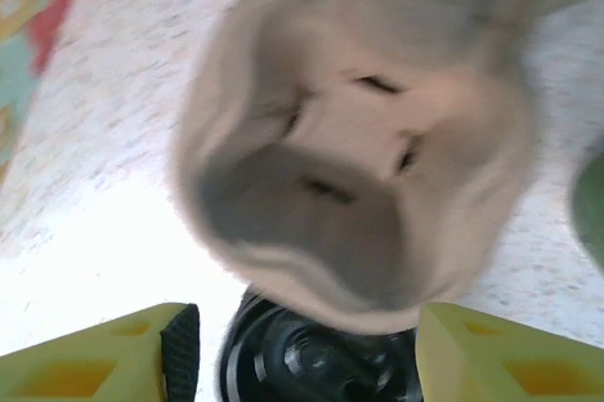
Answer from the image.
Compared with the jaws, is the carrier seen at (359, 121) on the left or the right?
Right.

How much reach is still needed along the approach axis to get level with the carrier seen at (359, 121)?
0.106 m.

